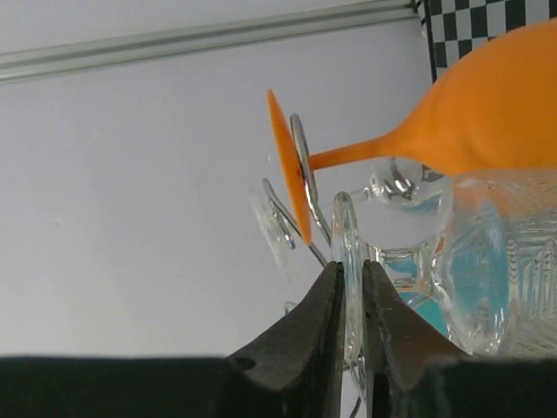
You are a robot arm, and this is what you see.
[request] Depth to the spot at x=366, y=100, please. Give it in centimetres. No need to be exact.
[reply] about 79 centimetres
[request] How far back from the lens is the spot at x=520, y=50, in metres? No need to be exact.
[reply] about 0.20 metres
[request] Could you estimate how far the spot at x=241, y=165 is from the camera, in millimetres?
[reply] about 759 millimetres
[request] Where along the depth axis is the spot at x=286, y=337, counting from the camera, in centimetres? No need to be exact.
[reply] about 9 centimetres
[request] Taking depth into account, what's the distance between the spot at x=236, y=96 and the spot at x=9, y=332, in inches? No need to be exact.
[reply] about 18 inches
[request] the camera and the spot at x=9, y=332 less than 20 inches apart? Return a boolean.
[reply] false
